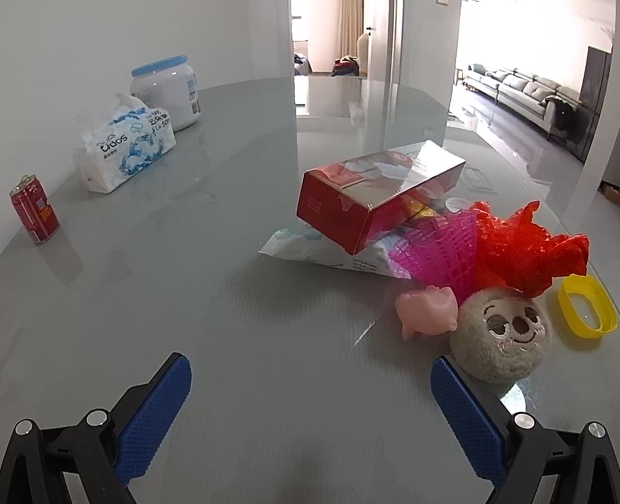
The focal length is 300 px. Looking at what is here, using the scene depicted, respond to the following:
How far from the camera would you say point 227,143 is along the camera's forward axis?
46.4 centimetres

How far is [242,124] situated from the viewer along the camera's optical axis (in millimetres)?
538

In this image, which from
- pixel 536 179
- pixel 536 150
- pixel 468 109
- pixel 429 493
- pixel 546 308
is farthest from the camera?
pixel 468 109

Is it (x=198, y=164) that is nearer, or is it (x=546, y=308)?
(x=546, y=308)

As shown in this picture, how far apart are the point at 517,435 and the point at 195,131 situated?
628mm

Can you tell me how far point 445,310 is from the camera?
6.43 inches

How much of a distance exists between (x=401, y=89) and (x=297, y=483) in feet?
3.300

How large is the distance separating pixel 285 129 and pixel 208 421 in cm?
47.6

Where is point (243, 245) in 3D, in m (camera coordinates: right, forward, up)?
(-0.060, 0.268, 0.007)

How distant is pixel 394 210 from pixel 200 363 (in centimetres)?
16.5

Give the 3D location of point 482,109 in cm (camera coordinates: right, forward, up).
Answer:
(269.5, 377.9, 230.2)

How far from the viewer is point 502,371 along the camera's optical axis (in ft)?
0.445

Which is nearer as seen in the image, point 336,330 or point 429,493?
point 429,493

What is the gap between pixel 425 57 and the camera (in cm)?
171.4

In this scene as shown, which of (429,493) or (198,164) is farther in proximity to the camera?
(198,164)

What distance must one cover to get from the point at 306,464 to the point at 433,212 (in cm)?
22.5

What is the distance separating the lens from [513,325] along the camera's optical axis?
146 mm

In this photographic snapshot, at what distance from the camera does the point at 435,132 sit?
0.511 metres

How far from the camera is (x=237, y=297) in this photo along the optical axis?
22.4 centimetres

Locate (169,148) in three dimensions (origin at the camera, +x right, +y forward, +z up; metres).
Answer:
(-0.240, 0.454, 0.181)

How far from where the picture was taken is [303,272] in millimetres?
242

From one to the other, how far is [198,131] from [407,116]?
435mm

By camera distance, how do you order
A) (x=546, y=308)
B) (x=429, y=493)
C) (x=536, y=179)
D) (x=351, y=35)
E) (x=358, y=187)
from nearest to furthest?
(x=429, y=493) < (x=358, y=187) < (x=546, y=308) < (x=536, y=179) < (x=351, y=35)
